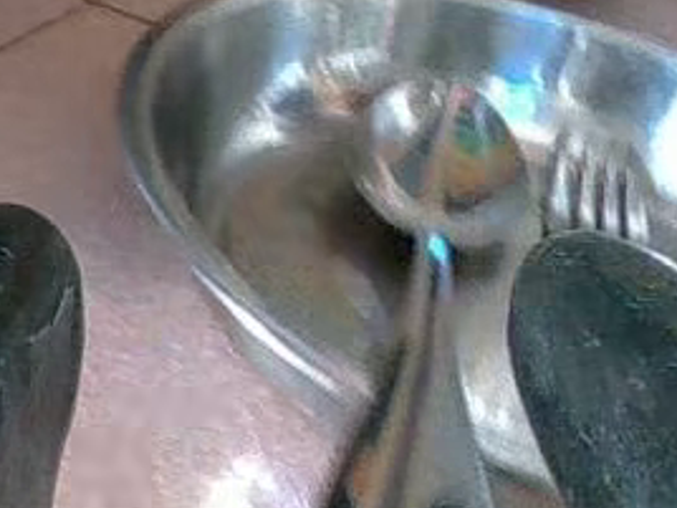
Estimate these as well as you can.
Q1. Given the point at (263, 94) and the point at (127, 18), return the one farther from the camera.
A1. point at (127, 18)

Q2. distance from camera to the fork at (594, 190), in cm?
A2. 23.7

Q3. Now find how far the point at (319, 367) is from the fork at (594, 190). (Unit: cm)
A3. 12.4

Q4. Say the depth of the point at (632, 190). (Unit: cm)
A4. 24.0

Q5. Please tell me the depth of the point at (319, 367) as seen from the camera. (Unit: cm)
A5. 13.2

